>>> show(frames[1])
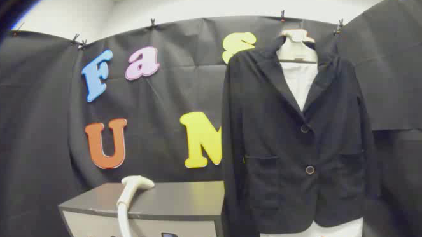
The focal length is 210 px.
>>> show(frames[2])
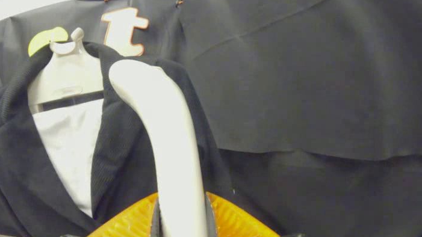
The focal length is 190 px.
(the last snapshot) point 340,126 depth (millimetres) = 342
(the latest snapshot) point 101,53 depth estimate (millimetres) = 243
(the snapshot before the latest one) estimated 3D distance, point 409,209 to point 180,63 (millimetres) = 1334
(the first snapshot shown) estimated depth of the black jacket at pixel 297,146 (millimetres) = 488
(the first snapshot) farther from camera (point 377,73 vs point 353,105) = point 377,73
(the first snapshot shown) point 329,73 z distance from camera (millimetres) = 516
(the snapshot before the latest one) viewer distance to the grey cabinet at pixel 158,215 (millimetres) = 416
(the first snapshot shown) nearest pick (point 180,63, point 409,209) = point 409,209
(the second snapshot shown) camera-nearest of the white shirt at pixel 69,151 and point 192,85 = white shirt at pixel 69,151
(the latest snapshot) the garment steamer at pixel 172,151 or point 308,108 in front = garment steamer at pixel 172,151
